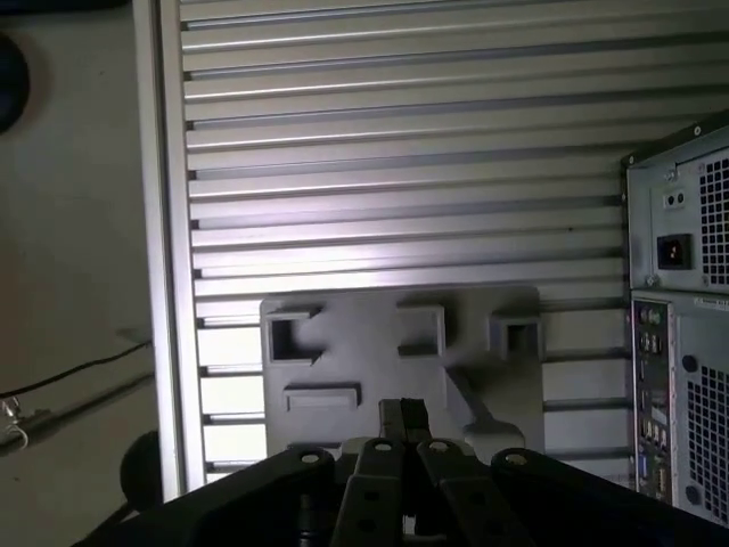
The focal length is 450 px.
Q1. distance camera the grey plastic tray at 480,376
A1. The camera is 0.347 meters from the grey plastic tray at 480,376.

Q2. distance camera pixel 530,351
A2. The camera is 0.329 meters from pixel 530,351.

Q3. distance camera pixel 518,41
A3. The camera is 0.343 meters from pixel 518,41.

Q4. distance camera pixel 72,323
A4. The camera is 1.195 meters from pixel 72,323.

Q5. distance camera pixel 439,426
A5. The camera is 0.348 meters from pixel 439,426.

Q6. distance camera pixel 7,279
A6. The camera is 1.203 meters from pixel 7,279.

